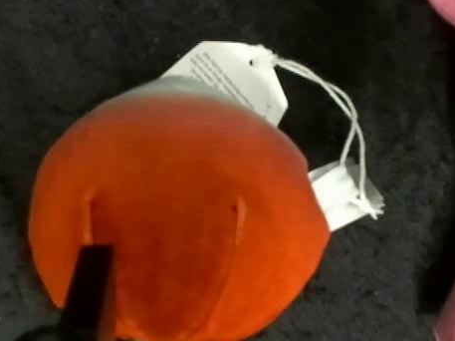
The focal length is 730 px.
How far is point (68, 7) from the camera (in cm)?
22.4
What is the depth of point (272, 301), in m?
0.198
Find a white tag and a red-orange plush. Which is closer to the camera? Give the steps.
White tag: pixel (218, 64), depth: about 23.0 cm
Red-orange plush: pixel (174, 178), depth: about 18.3 cm
Depths: 18.3 < 23.0
Answer: red-orange plush
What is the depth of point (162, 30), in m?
0.228
